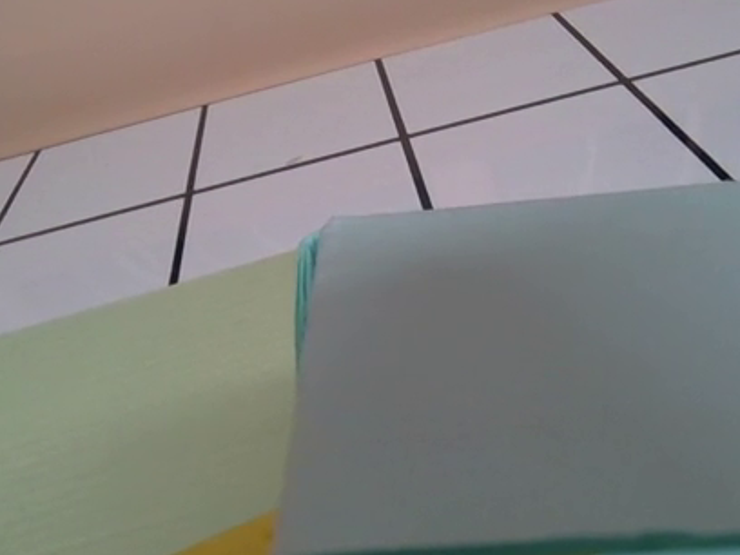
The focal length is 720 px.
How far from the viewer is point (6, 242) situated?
0.328 metres

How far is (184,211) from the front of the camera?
31.3 cm

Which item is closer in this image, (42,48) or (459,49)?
(459,49)

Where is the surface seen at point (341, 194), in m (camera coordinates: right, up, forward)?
(-0.011, 0.034, 0.293)

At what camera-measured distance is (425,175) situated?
29.0 centimetres

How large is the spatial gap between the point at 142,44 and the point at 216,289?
0.278 m

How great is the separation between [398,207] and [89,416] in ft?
0.486

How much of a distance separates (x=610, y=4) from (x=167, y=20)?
0.247 meters

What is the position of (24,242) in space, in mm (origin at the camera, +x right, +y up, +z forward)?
(-157, 16, 323)

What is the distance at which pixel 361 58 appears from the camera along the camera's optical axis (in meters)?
0.401

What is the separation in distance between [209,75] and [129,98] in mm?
50

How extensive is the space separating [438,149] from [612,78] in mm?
87

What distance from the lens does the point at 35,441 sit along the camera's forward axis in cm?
16.0

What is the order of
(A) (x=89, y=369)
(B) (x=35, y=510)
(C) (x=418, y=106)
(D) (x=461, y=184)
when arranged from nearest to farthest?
(B) (x=35, y=510) → (A) (x=89, y=369) → (D) (x=461, y=184) → (C) (x=418, y=106)

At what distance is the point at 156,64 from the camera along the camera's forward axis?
0.420 m

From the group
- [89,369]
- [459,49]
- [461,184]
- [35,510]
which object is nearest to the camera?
[35,510]

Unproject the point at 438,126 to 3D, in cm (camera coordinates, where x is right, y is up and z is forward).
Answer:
(3.0, 6.7, 31.9)

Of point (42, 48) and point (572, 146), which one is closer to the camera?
point (572, 146)

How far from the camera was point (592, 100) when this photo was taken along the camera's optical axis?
1.006 feet

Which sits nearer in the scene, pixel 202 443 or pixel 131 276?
pixel 202 443

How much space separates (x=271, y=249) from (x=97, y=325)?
0.094 meters

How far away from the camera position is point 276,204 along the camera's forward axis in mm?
298

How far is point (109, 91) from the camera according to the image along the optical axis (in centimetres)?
42.6
